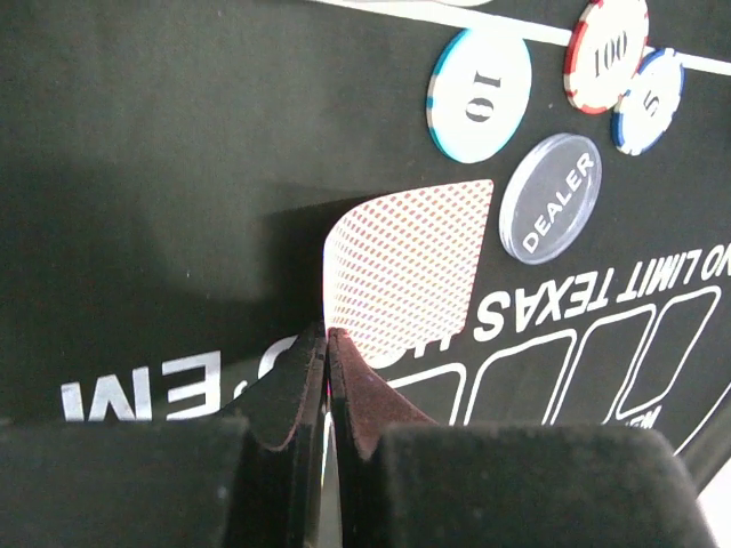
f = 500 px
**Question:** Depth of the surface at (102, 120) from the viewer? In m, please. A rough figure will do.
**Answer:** 0.10 metres from the camera.

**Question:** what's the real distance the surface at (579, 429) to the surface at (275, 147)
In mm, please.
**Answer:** roughly 105 millimetres

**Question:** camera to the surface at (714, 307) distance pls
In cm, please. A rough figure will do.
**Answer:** About 36 centimetres from the camera.

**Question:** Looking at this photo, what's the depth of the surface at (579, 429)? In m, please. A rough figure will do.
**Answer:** Close to 0.03 metres.

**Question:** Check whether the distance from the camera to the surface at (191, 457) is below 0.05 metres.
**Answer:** Yep

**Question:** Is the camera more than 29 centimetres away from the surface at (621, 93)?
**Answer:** Nope

